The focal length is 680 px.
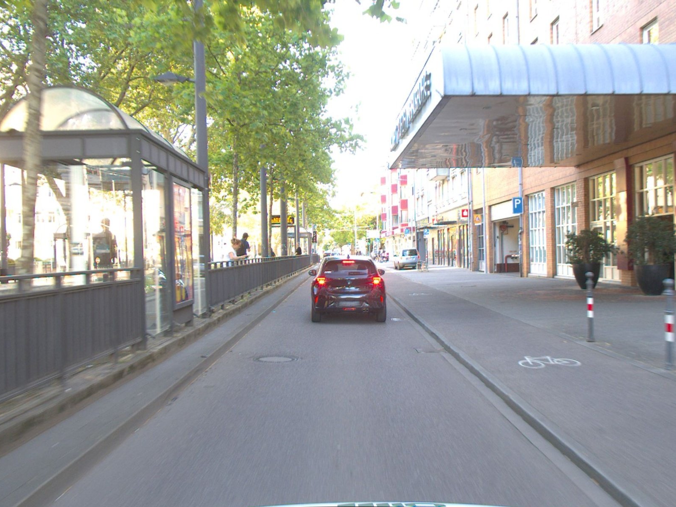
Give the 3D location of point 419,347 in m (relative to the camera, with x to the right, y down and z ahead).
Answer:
(1.39, 1.52, 11.54)

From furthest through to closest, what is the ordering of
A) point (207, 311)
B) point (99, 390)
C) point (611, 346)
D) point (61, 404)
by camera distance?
1. point (207, 311)
2. point (611, 346)
3. point (99, 390)
4. point (61, 404)

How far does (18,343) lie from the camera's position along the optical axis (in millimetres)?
5118

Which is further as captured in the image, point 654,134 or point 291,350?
point 654,134

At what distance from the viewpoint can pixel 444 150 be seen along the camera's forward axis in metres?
21.3

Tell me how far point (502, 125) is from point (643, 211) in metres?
7.45

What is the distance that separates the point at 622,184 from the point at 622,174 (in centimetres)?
31

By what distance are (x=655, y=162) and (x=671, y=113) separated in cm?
501

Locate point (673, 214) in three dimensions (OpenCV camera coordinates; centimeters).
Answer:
(979, -108, 1966)

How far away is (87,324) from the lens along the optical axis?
259 inches

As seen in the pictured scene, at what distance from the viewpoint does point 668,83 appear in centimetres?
1416

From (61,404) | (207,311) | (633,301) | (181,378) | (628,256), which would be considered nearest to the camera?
(61,404)

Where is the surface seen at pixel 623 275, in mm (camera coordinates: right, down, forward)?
(9764, 729, 23060)

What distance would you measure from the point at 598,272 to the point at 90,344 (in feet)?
61.2

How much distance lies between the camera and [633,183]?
21.9m

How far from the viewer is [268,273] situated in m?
22.9

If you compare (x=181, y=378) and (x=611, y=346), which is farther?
(x=611, y=346)

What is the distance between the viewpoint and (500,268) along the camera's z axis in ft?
136

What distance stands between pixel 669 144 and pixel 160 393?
56.7 feet

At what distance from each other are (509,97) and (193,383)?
921 cm

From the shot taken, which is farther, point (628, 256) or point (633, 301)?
point (628, 256)

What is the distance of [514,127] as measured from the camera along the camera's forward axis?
17518 millimetres

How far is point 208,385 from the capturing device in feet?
27.1
